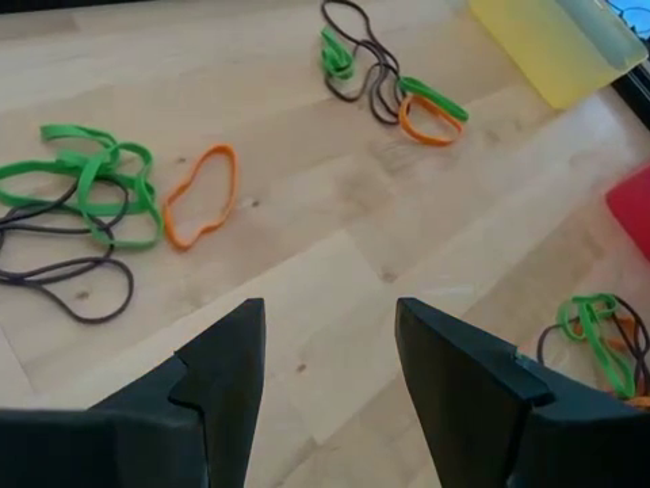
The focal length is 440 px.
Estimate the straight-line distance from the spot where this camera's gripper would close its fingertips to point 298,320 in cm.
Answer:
14.3

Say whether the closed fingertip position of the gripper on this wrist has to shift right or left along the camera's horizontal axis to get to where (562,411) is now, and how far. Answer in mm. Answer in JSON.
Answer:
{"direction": "right", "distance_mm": 29}

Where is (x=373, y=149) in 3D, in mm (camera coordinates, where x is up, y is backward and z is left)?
(72, -340, -36)

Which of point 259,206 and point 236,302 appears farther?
point 259,206

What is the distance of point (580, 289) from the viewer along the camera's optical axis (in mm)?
389

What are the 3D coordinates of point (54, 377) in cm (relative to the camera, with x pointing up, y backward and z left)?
(-5.9, -18.2, 11.8)

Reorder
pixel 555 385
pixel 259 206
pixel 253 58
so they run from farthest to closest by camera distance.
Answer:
pixel 253 58 > pixel 259 206 > pixel 555 385

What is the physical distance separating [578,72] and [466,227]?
0.27 meters

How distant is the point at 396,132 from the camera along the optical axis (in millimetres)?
362

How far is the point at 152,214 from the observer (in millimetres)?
232

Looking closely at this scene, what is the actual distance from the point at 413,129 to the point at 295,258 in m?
0.17

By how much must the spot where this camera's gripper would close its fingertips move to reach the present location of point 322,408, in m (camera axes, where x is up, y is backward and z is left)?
(-0.068, -0.125, 0.003)

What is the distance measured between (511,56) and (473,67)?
8.1 centimetres

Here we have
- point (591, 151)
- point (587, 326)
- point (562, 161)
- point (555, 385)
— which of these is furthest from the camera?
point (591, 151)

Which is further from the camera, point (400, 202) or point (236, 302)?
point (400, 202)

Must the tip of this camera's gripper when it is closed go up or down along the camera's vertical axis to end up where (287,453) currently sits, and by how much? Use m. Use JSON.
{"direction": "down", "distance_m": 0.084}

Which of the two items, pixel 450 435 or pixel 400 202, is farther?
pixel 400 202

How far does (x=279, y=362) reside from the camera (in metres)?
0.23

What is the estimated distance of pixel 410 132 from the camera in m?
0.37

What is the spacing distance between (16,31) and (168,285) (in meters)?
0.18

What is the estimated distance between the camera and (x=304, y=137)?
31.2 cm

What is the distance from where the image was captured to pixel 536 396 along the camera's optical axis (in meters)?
0.06

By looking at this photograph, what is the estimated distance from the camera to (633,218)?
46.1 cm

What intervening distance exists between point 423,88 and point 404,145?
68 mm

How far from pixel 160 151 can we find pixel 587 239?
0.39 m

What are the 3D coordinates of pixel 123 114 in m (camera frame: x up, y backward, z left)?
(0.077, -0.251, 0.119)

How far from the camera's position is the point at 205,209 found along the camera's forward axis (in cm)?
25.1
